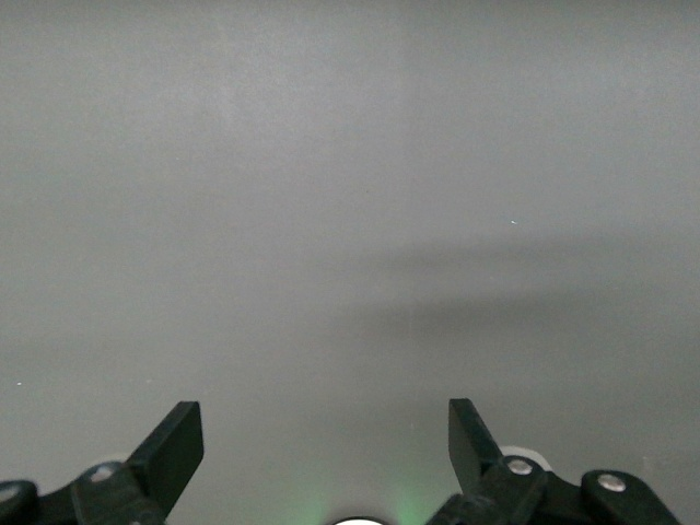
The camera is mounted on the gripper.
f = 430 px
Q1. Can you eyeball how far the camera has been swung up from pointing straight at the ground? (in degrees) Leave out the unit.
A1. 14

